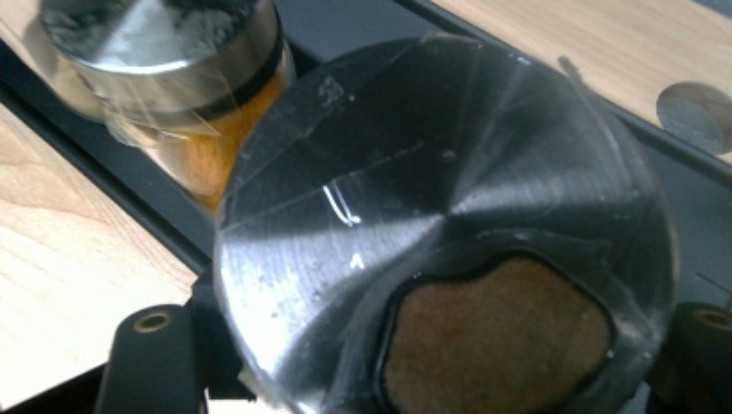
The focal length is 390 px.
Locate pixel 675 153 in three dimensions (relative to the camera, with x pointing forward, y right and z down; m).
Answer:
(0.231, 0.184, -0.032)

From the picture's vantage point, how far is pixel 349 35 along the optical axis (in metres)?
0.25

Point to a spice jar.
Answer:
[445, 238]

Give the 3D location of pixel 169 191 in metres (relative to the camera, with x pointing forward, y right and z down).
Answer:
(0.193, -0.097, -0.008)

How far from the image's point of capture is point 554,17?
0.928 ft

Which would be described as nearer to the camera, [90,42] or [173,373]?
[173,373]

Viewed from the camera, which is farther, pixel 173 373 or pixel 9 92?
pixel 9 92

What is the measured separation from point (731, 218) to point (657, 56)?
12.0 centimetres

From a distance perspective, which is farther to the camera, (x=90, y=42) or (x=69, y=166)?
(x=69, y=166)

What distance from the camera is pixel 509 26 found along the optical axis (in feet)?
0.91

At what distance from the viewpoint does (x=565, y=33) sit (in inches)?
10.92

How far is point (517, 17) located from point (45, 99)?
30.2 centimetres

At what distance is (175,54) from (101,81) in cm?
1.9

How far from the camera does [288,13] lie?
25.8 centimetres

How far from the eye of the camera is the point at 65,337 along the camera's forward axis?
16.7cm

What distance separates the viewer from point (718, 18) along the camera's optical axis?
0.28 metres

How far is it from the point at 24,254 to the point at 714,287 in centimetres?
34.5

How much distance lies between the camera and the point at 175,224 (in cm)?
18.7
